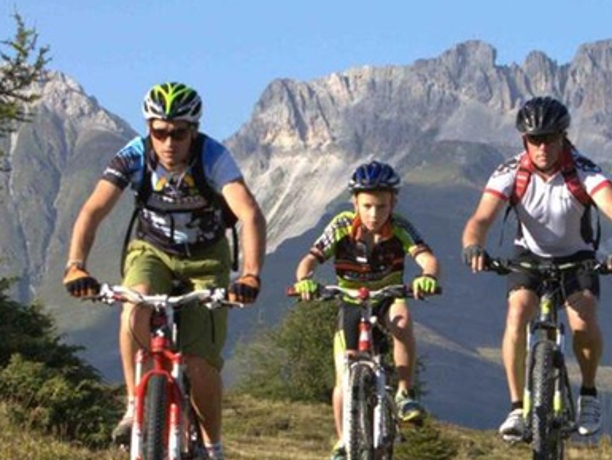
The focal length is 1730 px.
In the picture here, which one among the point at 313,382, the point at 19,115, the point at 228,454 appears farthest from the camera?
the point at 313,382

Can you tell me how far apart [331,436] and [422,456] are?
495 centimetres

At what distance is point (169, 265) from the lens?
10.3 metres

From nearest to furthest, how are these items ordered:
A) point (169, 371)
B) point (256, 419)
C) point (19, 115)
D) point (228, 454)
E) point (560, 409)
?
1. point (169, 371)
2. point (560, 409)
3. point (228, 454)
4. point (256, 419)
5. point (19, 115)

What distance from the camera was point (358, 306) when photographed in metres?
12.0

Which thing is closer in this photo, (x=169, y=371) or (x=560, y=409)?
(x=169, y=371)

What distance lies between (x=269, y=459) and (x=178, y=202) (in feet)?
20.8

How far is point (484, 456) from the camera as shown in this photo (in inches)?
841

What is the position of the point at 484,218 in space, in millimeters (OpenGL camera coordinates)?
(1206, 75, -11704)

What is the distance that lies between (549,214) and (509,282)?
61 centimetres

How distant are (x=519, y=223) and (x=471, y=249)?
2.60 feet

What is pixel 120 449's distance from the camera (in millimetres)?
12820

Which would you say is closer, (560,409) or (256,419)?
(560,409)

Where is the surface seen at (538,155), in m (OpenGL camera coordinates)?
(1.60, 0.51, -11.86)

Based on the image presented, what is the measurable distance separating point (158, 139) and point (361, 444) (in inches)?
105

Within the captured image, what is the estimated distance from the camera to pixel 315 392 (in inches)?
1941

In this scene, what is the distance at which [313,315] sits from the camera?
186 feet

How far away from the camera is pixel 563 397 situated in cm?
1202

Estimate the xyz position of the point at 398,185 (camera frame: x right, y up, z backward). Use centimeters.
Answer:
(65, 31, -1212)

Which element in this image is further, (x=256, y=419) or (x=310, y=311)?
(x=310, y=311)

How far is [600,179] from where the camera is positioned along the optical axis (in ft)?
39.1

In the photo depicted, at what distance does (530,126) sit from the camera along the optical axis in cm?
1177

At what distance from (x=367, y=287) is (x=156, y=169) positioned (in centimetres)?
229
